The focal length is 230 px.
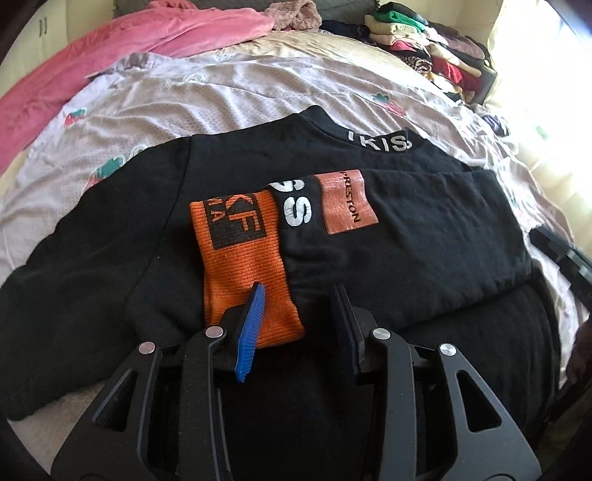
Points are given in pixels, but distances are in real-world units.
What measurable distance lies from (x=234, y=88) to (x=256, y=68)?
0.246 feet

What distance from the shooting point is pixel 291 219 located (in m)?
0.134

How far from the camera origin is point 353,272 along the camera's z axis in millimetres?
132

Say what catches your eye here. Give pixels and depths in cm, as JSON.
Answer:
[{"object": "black sweatshirt", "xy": [425, 241], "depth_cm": 14.9}]

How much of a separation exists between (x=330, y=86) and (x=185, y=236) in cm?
31.0

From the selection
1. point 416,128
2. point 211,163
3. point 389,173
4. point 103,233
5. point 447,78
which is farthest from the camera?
point 447,78

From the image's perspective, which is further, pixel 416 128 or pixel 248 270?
pixel 416 128

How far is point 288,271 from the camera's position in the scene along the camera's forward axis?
0.123 meters

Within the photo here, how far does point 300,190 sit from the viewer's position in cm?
14.0

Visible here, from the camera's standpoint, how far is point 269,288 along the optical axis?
114mm

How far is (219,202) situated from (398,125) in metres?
0.278

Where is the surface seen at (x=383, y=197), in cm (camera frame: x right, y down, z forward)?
(7.0, -3.1, 16.9)

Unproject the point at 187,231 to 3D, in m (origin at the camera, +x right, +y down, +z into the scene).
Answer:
(-0.062, -0.002, 0.122)

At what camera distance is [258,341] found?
0.321 feet

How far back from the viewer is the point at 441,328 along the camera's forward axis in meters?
0.118

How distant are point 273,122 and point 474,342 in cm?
24.7

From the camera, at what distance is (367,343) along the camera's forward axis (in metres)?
0.073

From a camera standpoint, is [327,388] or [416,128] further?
[416,128]
